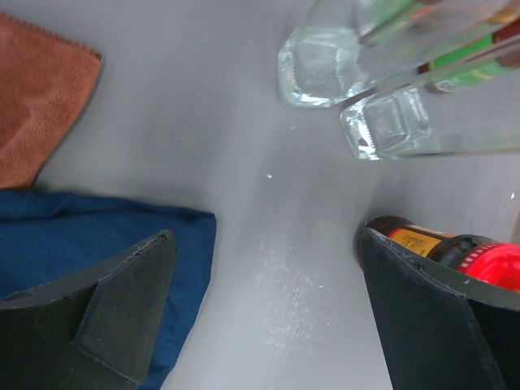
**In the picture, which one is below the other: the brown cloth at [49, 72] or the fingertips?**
The fingertips appear below the brown cloth at [49, 72] in the picture.

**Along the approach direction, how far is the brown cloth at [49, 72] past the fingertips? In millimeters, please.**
134 millimeters from the fingertips.

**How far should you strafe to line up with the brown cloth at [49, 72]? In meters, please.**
Probably 0.160 meters to the left.

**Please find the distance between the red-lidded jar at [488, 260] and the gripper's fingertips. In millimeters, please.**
137 millimeters away.

